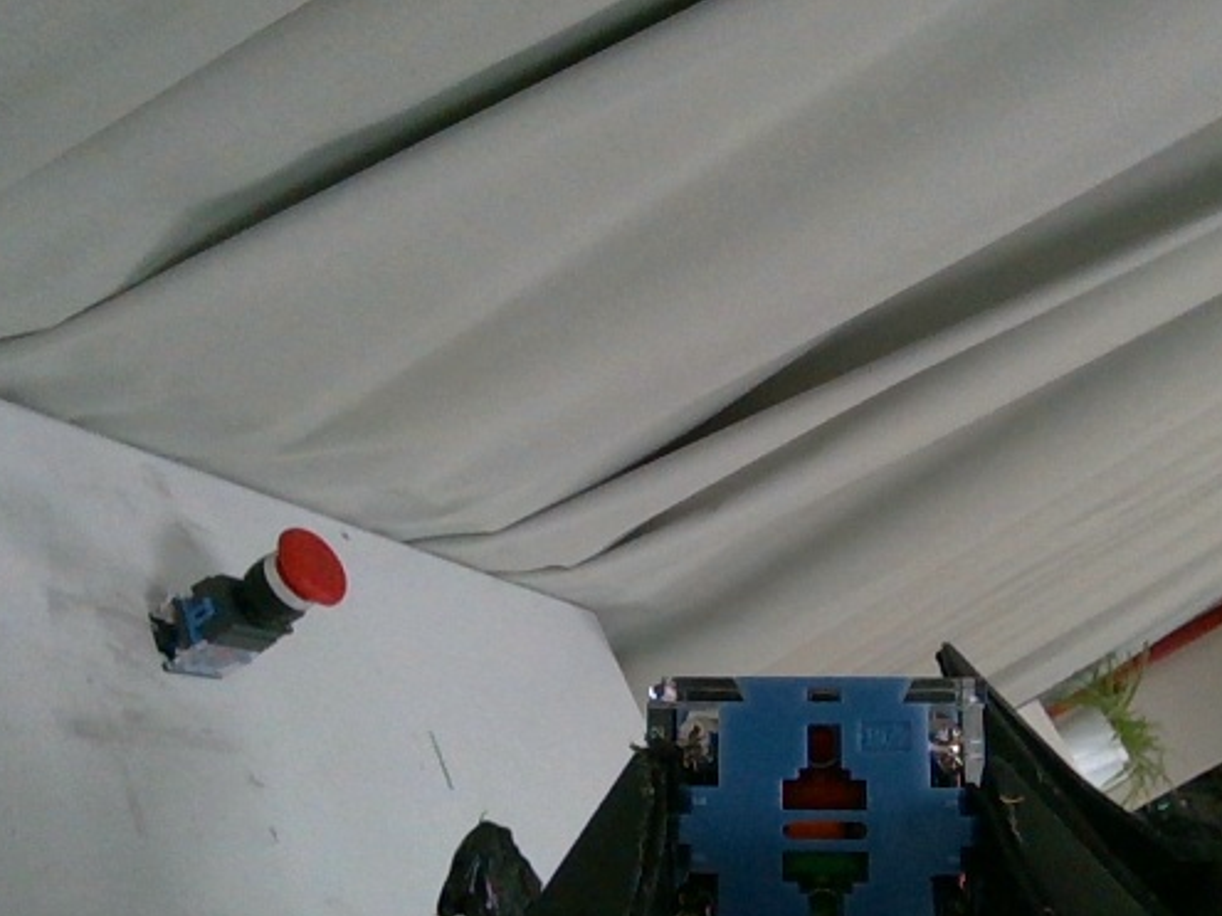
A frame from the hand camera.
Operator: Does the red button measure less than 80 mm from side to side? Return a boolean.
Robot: true
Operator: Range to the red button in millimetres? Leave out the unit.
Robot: 414
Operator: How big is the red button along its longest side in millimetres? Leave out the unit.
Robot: 84
